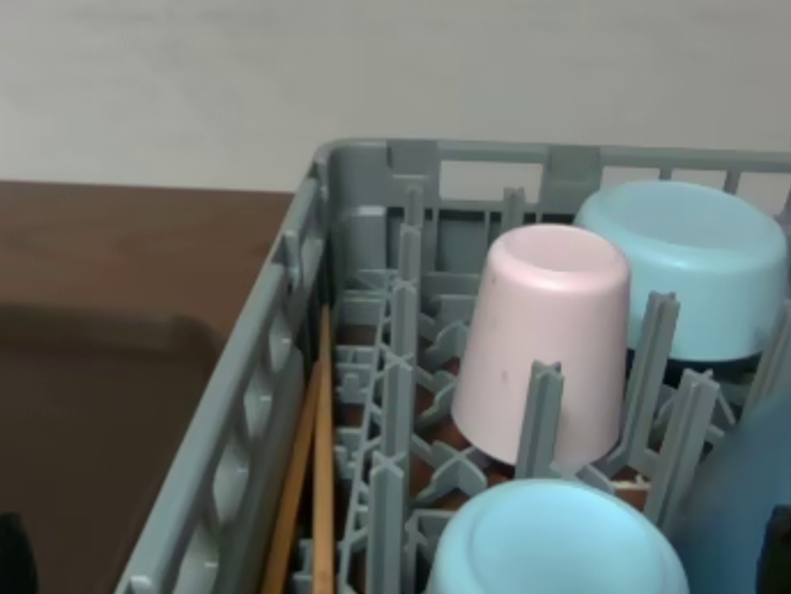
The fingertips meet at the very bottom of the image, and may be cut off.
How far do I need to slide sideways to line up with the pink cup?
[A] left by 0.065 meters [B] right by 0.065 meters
[B]
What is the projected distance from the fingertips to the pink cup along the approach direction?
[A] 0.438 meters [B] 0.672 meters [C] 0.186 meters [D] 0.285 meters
[C]
